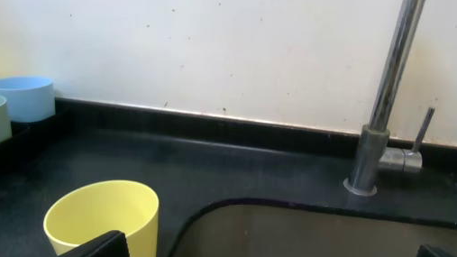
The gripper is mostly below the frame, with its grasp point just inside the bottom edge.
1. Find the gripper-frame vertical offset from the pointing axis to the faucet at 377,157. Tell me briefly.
Move the gripper 0.123 m down.
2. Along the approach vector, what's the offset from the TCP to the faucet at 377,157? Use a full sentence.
To be level with the faucet at 377,157, the gripper must still advance 0.282 m.
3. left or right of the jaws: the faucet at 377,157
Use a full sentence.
In the photo, the faucet at 377,157 is found to the right of the gripper.
